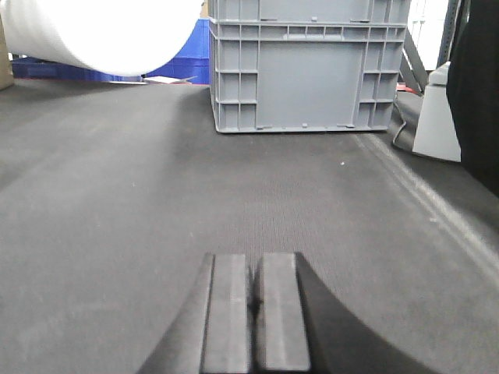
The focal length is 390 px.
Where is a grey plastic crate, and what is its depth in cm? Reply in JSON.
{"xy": [308, 65], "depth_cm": 83.7}
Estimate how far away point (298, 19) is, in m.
0.80
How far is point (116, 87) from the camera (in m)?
1.32
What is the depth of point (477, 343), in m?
0.33
